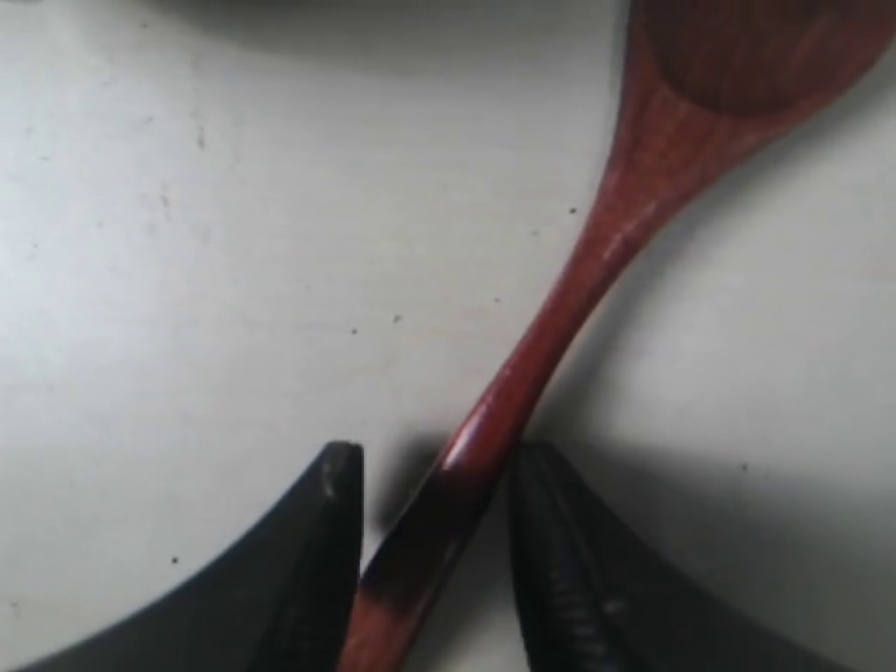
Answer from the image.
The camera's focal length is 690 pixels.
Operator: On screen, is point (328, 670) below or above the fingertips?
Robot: In the image, point (328, 670) is below the fingertips.
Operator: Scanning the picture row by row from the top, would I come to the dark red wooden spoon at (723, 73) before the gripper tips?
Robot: Yes.
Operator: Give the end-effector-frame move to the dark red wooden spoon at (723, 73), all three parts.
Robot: 0.044 metres to the right, 0.068 metres up and 0.012 metres forward, gripper frame.
